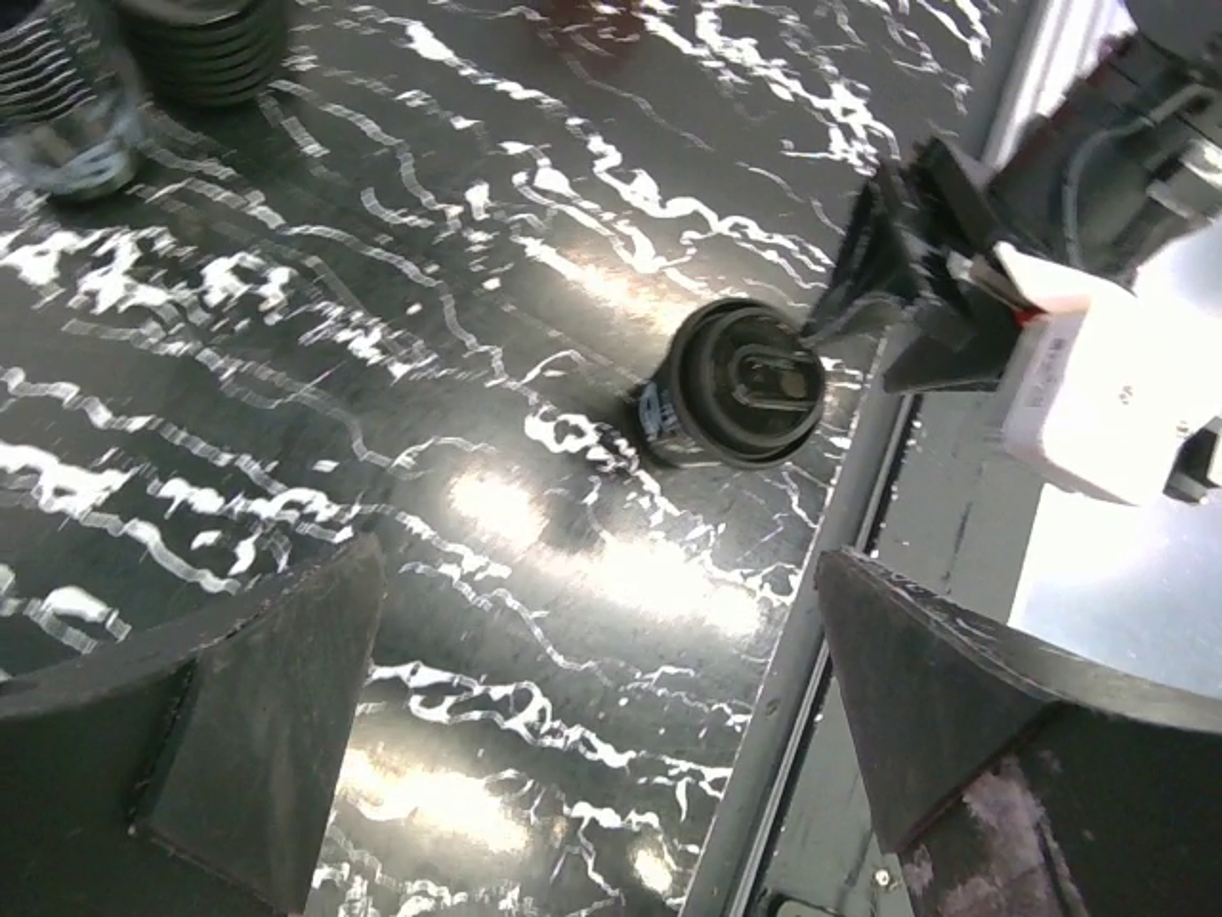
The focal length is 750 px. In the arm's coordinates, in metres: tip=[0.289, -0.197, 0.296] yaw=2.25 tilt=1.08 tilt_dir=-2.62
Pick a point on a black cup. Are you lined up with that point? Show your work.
Black cup: at (732, 400)
Where the gripper would land if it went straight down: (460, 592)
Gap right in the image ≈ 0.115 m
Gap up in the image ≈ 0.092 m
Image right, in the arm's axes = (cos(yaw), sin(yaw)) = (cos(2.25), sin(2.25)) = (-0.628, 0.778)
Image up, in the arm's axes = (-sin(yaw), cos(yaw)) = (-0.778, -0.628)
Move = gap right × image right + gap up × image up = 0.115 × (-0.628, 0.778) + 0.092 × (-0.778, -0.628) = (-0.144, 0.032) m
Goal = tip + move = (0.289, -0.197) + (-0.144, 0.032) = (0.145, -0.165) m
Distance to move = √((-0.144)² + 0.032²) = 0.148 m
Lined up (within 0.02 m)? 0.148 ≥ 0.02, so no
